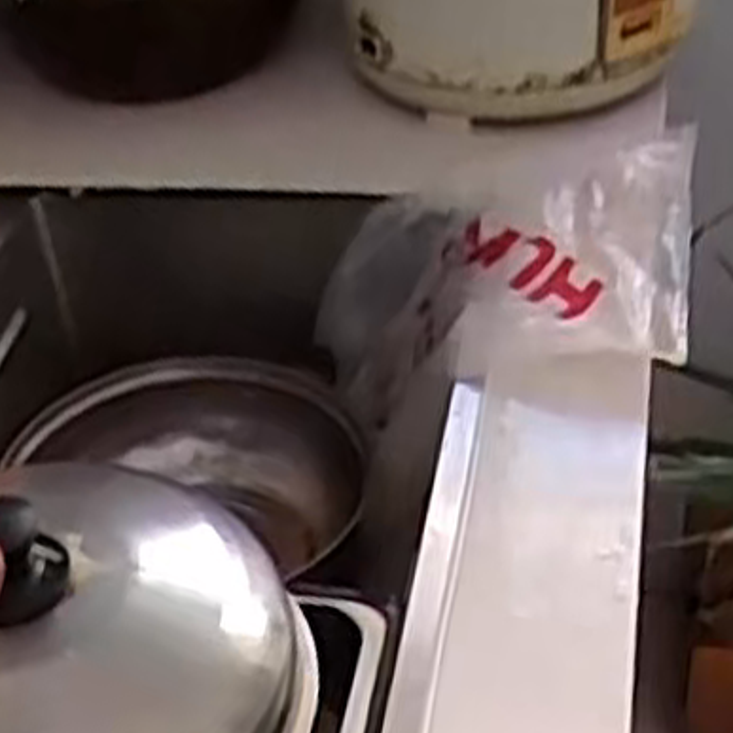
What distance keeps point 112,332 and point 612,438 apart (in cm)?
43.5

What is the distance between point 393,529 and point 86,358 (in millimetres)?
282

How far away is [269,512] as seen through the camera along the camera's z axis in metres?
1.186

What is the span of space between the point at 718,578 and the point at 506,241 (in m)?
0.838

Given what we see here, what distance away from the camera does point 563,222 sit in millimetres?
1001

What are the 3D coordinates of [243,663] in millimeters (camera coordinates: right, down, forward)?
(-62, 149, 740)

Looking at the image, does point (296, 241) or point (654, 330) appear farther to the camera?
point (296, 241)

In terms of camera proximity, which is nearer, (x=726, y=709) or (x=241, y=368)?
(x=241, y=368)

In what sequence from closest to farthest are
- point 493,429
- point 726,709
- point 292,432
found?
point 493,429 < point 292,432 < point 726,709

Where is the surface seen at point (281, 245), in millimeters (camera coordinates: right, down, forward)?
(-65, -92, 1146)

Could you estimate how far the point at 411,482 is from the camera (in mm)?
1039

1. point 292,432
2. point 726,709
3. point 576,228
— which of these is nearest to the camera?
point 576,228

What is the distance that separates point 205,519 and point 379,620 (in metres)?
0.112

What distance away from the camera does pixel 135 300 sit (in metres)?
1.155

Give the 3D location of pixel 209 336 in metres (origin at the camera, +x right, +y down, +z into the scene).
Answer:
(-0.123, -0.024, 1.167)

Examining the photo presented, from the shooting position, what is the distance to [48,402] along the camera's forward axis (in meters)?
1.154

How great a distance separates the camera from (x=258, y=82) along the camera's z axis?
4.078 feet

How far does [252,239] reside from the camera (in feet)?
3.771

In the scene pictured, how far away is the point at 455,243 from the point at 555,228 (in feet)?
0.250

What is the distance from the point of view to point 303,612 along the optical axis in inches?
31.80

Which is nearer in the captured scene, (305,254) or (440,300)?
(440,300)

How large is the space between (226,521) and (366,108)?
56.1 centimetres

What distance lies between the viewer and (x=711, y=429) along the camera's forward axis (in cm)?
126.3
